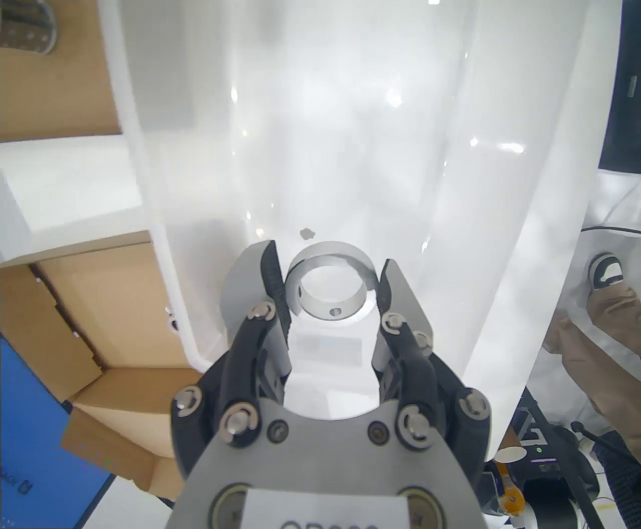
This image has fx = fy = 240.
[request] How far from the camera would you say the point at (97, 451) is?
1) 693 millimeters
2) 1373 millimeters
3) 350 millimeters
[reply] 3)
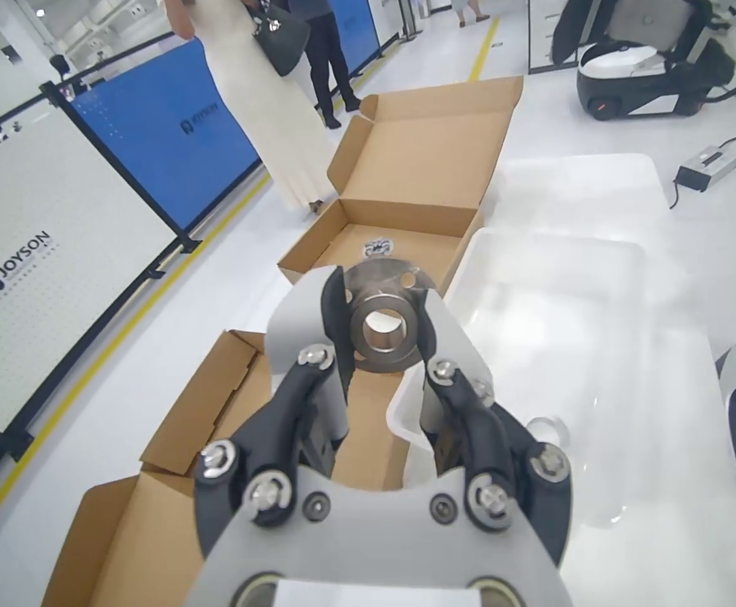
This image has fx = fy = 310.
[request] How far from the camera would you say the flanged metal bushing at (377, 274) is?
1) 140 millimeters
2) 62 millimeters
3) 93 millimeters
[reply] 1)
